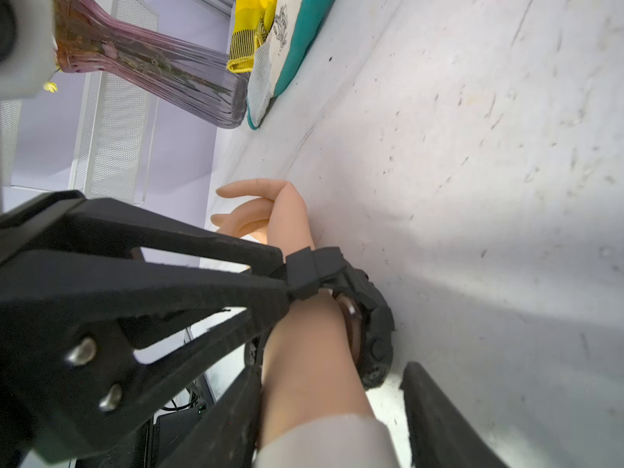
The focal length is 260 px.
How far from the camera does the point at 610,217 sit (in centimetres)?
7.1

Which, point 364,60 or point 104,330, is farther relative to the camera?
point 364,60

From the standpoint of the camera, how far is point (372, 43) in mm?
170

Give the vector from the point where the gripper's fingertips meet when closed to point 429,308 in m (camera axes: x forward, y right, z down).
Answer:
(0.024, 0.048, -0.016)

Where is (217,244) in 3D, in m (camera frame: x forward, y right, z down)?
(0.115, -0.040, 0.004)

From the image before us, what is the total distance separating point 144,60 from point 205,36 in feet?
1.157

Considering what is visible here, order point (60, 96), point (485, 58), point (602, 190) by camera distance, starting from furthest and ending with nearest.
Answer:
point (60, 96) → point (485, 58) → point (602, 190)

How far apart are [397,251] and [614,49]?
0.331ft

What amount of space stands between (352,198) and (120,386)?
14.0 cm

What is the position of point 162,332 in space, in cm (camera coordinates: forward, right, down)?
(13.1, -7.1, 4.3)

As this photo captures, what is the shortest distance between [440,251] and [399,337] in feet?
0.155

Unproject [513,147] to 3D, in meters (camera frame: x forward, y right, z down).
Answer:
(0.094, 0.077, -0.031)

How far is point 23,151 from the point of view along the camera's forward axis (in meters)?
0.493

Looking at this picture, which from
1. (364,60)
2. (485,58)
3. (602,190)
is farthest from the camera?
(364,60)

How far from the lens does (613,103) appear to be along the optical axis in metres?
0.072

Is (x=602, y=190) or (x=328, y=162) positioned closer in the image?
(x=602, y=190)

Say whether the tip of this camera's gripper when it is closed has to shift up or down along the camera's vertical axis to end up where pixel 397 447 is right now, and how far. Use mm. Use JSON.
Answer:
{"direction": "down", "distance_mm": 49}

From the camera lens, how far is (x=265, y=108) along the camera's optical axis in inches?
12.68

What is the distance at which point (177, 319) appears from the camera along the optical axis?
0.131 metres

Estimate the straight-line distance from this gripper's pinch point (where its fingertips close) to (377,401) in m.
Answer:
0.065

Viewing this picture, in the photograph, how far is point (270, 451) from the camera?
0.231 ft

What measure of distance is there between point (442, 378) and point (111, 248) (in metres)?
0.146

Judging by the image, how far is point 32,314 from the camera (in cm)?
7.0

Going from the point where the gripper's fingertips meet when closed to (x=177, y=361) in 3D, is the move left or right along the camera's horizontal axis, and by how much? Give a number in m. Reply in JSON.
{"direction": "left", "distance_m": 0.057}

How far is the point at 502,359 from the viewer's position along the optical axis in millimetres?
93

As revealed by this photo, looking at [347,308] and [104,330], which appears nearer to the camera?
[104,330]

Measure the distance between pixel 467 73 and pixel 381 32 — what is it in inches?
3.08
